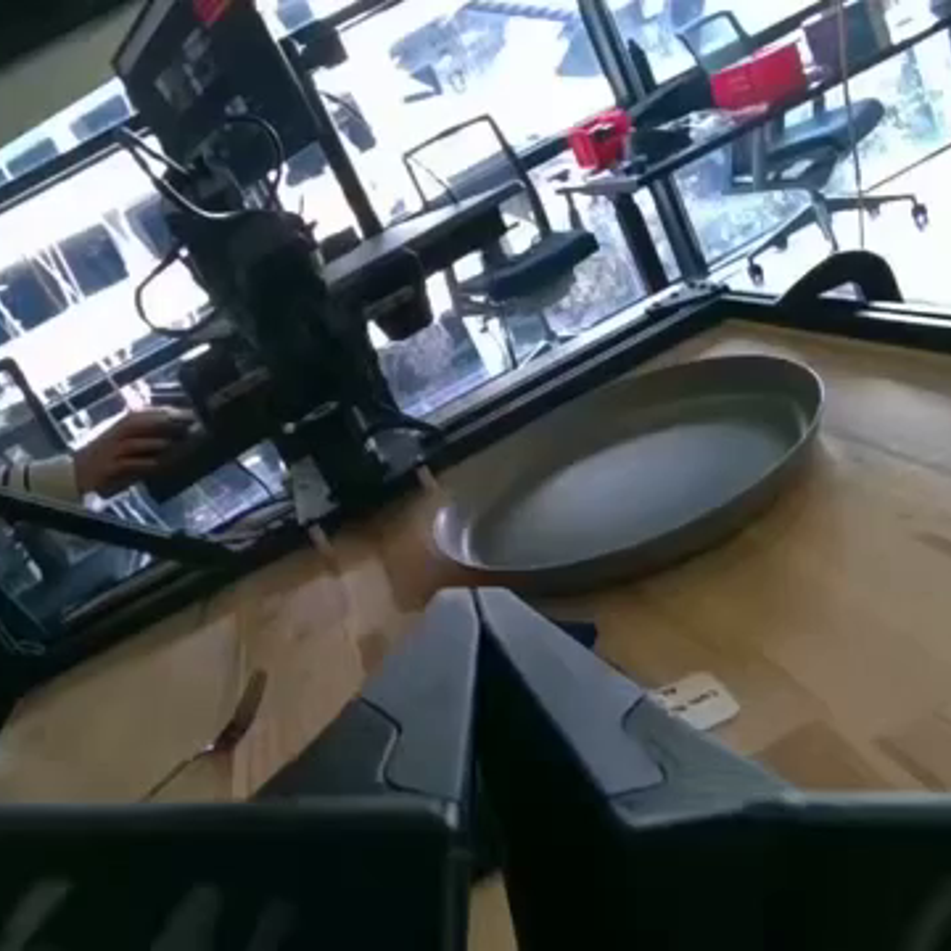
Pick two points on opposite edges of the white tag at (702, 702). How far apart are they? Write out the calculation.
True size ≈ 2.8 cm
Edge pixels: (674, 683), (726, 720)
Size in pixels = √((726 - 674)² + (720 - 683)²) = 64 px
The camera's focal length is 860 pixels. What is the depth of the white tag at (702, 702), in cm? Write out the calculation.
Distance from the camera = focal length · true size / size in pixels = 860 · 2.8 / 64 = 37.6 cm
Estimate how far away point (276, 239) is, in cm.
58.8
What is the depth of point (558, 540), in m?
0.546
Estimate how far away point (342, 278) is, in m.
0.625
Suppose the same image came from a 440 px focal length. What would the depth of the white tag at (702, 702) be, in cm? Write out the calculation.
Distance from the camera = focal length · true size / size in pixels = 440 · 2.8 / 64 = 19.2 cm
